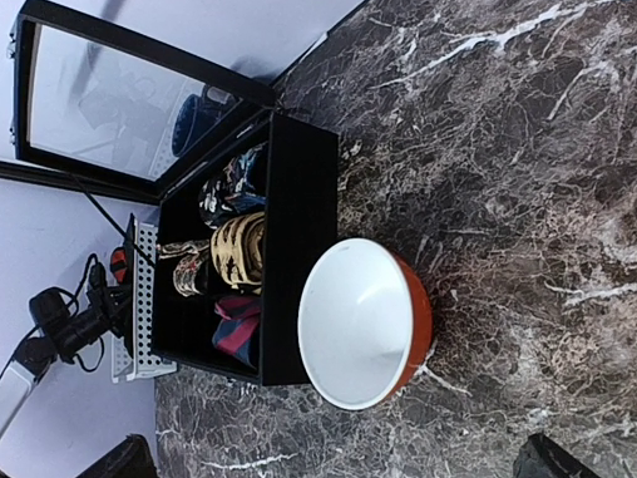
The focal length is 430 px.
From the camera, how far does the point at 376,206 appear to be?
364mm

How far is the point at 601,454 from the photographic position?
0.595 feet

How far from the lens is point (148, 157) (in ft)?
1.82

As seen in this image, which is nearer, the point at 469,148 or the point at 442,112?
the point at 469,148

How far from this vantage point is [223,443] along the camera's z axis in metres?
0.54

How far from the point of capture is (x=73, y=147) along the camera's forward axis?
510 mm

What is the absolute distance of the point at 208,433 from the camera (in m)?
0.58

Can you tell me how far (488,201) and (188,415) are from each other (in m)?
0.59

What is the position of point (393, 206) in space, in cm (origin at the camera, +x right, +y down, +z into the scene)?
(6.1, -2.7, 34.9)

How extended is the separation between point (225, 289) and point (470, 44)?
0.36 metres

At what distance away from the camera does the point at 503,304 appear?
0.833 ft

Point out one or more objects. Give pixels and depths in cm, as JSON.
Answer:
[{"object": "tan patterned roll", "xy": [240, 247], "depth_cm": 37.5}]

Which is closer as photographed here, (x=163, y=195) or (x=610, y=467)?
(x=610, y=467)

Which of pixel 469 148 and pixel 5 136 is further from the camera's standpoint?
pixel 5 136

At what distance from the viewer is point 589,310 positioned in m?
0.21

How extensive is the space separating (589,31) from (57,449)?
1029mm

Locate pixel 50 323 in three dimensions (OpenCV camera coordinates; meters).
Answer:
(-0.485, 0.148, 0.664)

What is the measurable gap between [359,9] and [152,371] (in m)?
0.65
